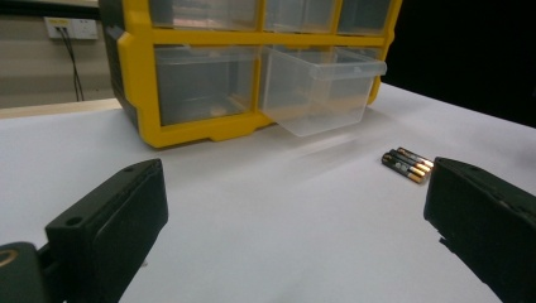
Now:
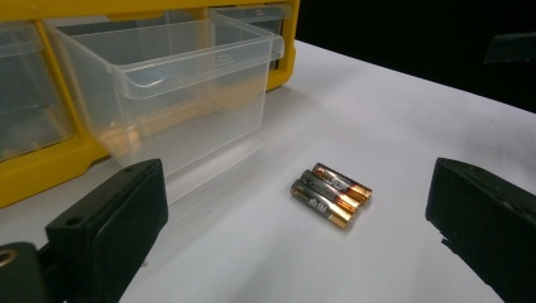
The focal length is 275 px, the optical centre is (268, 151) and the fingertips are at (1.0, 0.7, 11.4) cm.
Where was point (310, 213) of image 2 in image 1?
[394, 173]
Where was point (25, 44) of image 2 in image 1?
[246, 56]
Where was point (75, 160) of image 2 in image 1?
[244, 125]
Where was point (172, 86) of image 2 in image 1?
[335, 77]
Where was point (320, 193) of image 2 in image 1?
[403, 161]
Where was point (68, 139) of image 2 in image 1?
[244, 112]
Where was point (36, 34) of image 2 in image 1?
[255, 52]
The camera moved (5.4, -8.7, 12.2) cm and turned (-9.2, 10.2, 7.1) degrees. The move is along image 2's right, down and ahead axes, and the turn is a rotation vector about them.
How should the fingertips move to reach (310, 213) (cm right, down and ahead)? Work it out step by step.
Same point in image 1: (394, 173)
Lens distortion: small
Corrected for the turn = (394, 173) rotated by (9.2, -10.2, -7.1) degrees = (338, 117)
Shift in y = 117 - 213 = -96 px
Pixels from centre = 117 - 151 = -34 px
Depth = (focal length × move down - pixels from centre × move ahead) / shift = (275 × (-8.7) - (-34) × 12.2) / (-96) = (-2392.5 - (-414.8)) / (-96) = -1977.7 / (-96) = 20.6 cm
Right of the camera = (x - centre x) × depth / focal length = (310 - 268) × 20.6 / 275 = 3.1 cm
Down from the camera = (y - centre y) × depth / focal length = (213 - 151) × 20.6 / 275 = 4.6 cm
From the fingertips = (right, down, depth) - fingertips = (3.1, 4.6, 20.6) - (1.0, 0.7, 11.4) = (2.1, 3.9, 9.2) cm
If I closed now, would that point be between the fingertips? no
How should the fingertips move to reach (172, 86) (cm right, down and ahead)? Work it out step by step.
Same point in image 1: (335, 77)
Lens distortion: small
Corrected for the turn = (335, 77) rotated by (9.2, -10.2, -7.1) degrees = (275, 24)
Shift in x = 275 - 172 = 103 px
Pixels from centre = 275 - 268 = 7 px
Depth = (focal length × move right - pixels from centre × move ahead) / shift = (275 × 5.4 - 7 × 12.2) / 103 = (1485 - 85.4) / 103 = 1399.6 / 103 = 13.6 cm
Right of the camera = (x - centre x) × depth / focal length = (172 - 268) × 13.6 / 275 = -4.7 cm
Down from the camera = (y - centre y) × depth / focal length = (86 - 151) × 13.6 / 275 = -3.2 cm
From the fingertips = (right, down, depth) - fingertips = (-4.7, -3.2, 13.6) - (1.0, 0.7, 11.4) = (-5.7, -3.9, 2.2) cm
If I closed now, would that point be between the fingertips? no
